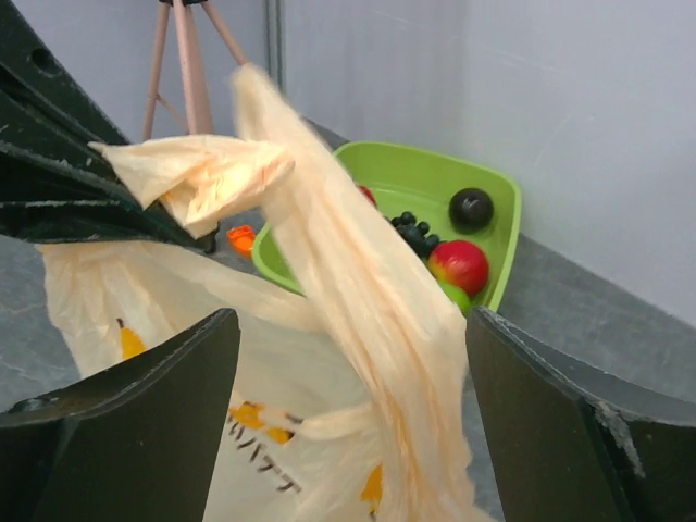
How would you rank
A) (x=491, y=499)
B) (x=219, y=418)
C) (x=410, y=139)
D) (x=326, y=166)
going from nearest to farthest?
(x=219, y=418) → (x=326, y=166) → (x=491, y=499) → (x=410, y=139)

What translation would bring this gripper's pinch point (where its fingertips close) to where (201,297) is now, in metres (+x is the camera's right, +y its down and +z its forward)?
(-0.070, -0.001, 0.070)

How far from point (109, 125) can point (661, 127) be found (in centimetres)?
58.0

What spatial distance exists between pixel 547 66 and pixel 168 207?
0.582 m

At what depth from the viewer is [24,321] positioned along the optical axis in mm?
523

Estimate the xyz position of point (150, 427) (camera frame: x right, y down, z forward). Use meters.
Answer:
(-0.036, 0.030, 0.085)

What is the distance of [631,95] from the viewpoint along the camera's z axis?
53.5cm

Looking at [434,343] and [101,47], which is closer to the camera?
[434,343]

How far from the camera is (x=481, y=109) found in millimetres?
679

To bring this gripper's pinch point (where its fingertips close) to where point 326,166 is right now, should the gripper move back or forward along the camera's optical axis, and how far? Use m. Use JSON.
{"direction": "forward", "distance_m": 0.024}

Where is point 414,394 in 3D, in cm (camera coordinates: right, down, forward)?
(2.4, 4.8, 16.7)

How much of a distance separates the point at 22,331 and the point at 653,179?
742 mm

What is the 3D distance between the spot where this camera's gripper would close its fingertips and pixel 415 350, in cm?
2.9

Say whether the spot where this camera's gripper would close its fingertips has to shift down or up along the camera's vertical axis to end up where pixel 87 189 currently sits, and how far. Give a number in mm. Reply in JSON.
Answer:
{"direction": "up", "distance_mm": 43}

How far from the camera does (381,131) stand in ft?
2.736

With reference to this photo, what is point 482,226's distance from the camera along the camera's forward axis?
66.8 centimetres

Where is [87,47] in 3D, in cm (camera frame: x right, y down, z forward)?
(-38.1, -31.3, 69.0)

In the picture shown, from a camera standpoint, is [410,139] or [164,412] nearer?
[164,412]

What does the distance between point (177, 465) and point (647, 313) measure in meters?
0.653

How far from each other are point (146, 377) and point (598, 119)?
2.054 feet

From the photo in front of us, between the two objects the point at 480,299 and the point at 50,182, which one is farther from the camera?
the point at 480,299

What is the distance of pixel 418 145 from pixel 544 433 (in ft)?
2.436

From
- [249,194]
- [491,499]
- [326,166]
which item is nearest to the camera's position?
[249,194]

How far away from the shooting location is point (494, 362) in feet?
0.387

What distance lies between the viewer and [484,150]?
0.703 meters

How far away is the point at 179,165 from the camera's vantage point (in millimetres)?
146

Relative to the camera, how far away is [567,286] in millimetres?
624
